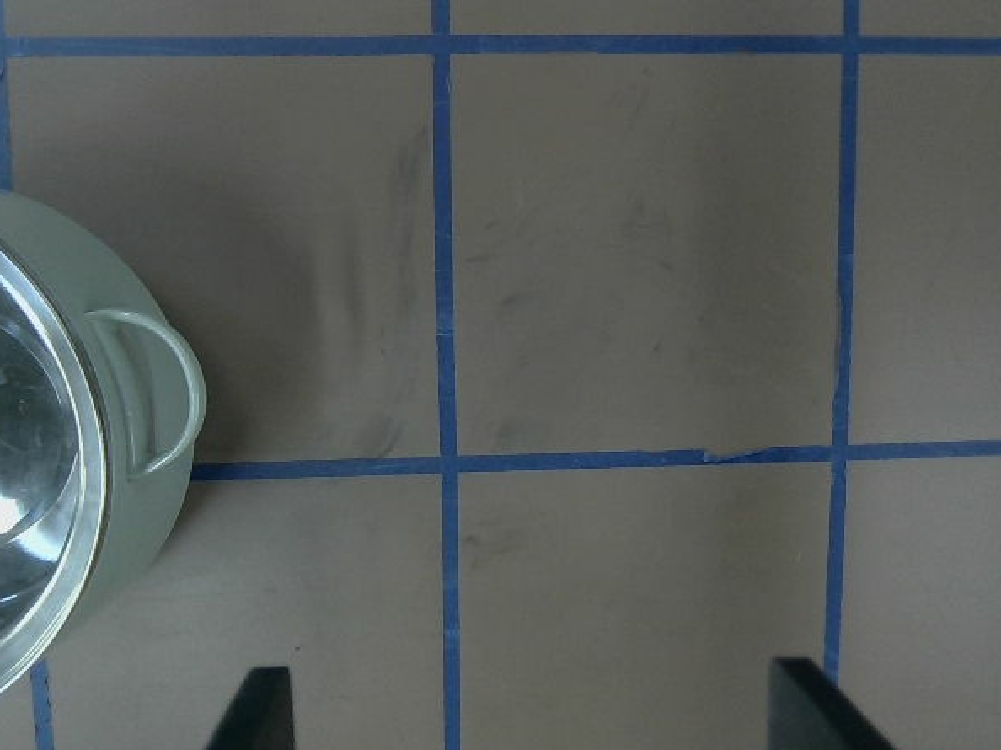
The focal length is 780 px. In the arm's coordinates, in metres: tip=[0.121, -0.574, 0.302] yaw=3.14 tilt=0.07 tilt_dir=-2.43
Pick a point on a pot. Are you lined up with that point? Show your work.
Pot: at (7, 518)
Spot straight below the gripper: (462, 465)
Offset right in the picture ≈ -0.235 m
Offset up in the picture ≈ -0.014 m
Picture right, in the arm's axes = (cos(yaw), sin(yaw)) = (cos(3.14), sin(3.14)) = (-1.000, 0.002)
Picture up, in the arm's axes = (-sin(yaw), cos(yaw)) = (-0.002, -1.000)
Move = offset right × picture right + offset up × picture up = -0.235 × (-1.000, 0.002) + (-0.014) × (-0.002, -1.000) = (0.235, 0.014) m
Goal = tip + move = (0.121, -0.574) + (0.235, 0.014) = (0.356, -0.560) m
Length of the move = √(0.235² + 0.014²) = 0.235 m
Lined up (within 0.02 m)? 0.235 ≥ 0.02, so no
